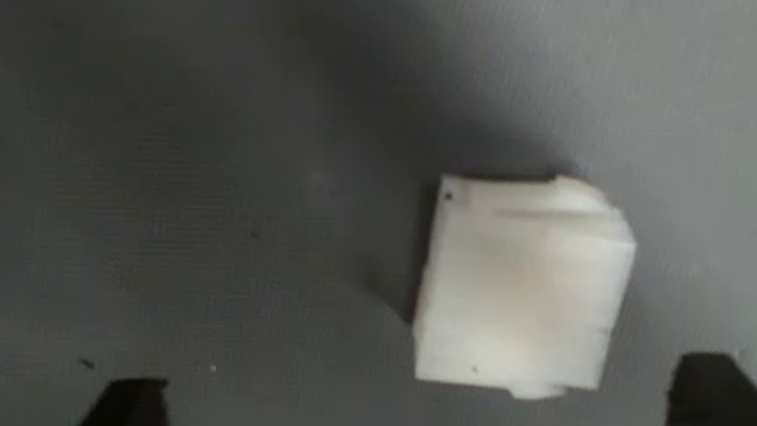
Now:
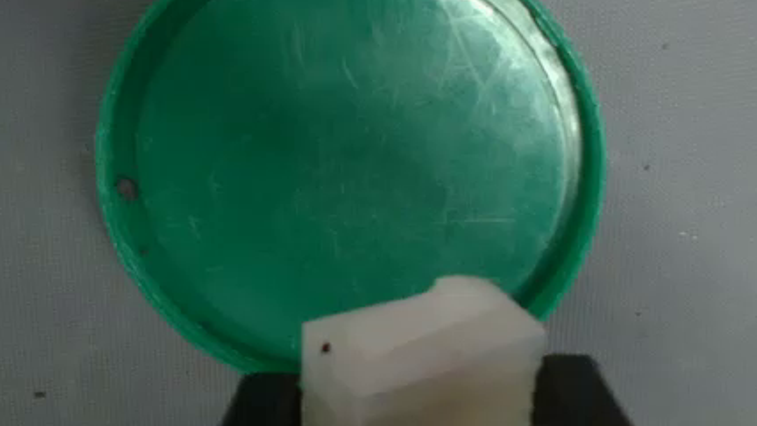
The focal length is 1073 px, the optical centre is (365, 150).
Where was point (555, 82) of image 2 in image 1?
out of view
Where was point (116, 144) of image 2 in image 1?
out of view
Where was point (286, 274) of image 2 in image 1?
out of view
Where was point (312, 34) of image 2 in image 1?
out of view
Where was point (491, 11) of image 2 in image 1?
out of view
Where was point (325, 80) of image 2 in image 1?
out of view
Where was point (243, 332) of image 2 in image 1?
out of view
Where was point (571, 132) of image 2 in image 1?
out of view
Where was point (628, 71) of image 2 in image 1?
out of view
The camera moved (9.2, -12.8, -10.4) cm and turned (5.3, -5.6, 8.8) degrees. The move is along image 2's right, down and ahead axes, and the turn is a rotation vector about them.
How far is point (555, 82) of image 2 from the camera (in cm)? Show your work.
Match in image 1: out of view, so can't triangulate
Estimated depth: about 18.5 cm
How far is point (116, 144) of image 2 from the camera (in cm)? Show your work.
Match in image 1: out of view, so can't triangulate
Estimated depth: about 18.8 cm
